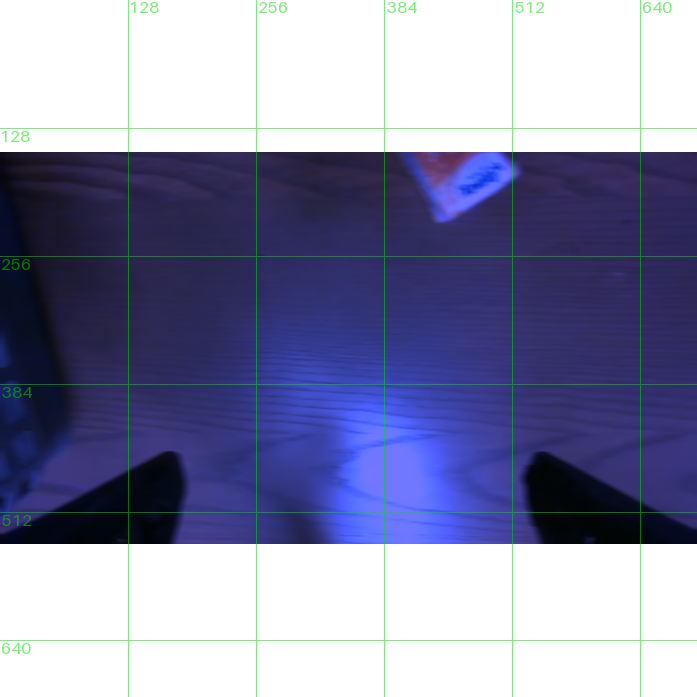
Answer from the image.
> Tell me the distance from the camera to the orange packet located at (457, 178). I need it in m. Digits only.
0.21
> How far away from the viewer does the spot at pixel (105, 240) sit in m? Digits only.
0.25
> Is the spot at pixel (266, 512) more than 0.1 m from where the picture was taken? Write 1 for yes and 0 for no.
1
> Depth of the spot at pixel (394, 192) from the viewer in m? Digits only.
0.24
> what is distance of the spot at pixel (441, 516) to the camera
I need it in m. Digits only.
0.31
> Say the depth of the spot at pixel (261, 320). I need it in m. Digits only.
0.27
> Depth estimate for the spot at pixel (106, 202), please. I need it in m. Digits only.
0.25
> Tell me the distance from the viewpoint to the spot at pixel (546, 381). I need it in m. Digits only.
0.27
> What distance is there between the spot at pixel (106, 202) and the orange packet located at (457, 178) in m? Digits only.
0.24
